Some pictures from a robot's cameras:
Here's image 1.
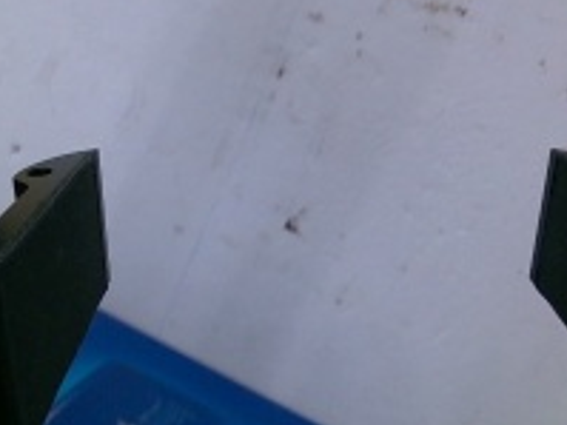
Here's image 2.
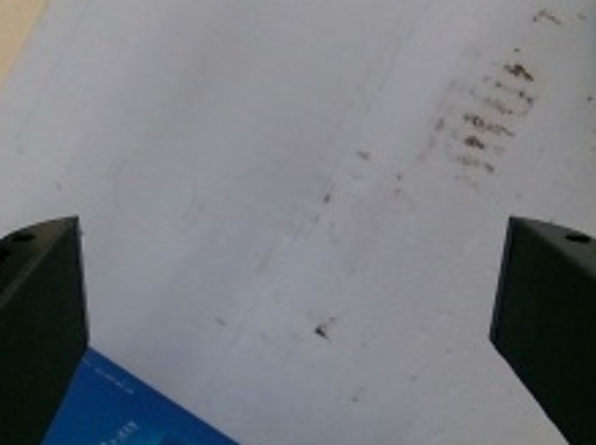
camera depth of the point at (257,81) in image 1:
30.6 centimetres.
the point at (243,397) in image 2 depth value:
34.2 centimetres.
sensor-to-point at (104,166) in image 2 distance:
35.1 centimetres.
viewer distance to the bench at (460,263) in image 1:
29.5 centimetres.
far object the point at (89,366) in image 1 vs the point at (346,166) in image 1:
The point at (346,166) in image 1.
